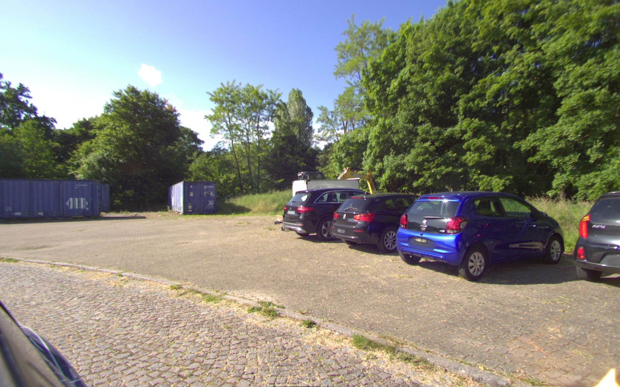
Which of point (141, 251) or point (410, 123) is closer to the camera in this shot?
point (141, 251)

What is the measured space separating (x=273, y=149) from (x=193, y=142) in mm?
25640

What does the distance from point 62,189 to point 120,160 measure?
14904 mm

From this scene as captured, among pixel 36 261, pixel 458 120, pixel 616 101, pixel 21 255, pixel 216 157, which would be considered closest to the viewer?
pixel 36 261

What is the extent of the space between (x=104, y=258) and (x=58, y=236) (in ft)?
25.3

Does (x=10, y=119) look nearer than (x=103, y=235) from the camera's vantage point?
No

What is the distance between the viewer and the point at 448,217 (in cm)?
550

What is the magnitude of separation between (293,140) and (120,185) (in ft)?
70.6

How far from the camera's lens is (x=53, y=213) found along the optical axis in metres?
21.1

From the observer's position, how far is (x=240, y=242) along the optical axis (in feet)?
34.5

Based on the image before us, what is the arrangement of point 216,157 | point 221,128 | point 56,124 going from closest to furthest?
point 216,157
point 221,128
point 56,124

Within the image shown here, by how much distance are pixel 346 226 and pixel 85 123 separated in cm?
7166

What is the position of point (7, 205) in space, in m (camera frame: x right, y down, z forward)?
(-18.48, 0.79, 19.99)

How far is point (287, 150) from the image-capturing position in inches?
1662

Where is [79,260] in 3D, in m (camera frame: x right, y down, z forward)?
(-5.68, 1.66, 8.12)

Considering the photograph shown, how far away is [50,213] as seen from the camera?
2099 cm

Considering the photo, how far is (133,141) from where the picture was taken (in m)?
35.4

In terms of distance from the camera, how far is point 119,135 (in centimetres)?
3382

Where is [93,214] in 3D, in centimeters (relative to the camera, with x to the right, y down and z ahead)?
(-1449, 149, 2209)

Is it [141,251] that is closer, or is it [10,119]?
[141,251]

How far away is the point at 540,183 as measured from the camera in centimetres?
1825

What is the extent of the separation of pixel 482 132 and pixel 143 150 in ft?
118

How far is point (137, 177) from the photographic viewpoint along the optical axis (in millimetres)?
35282
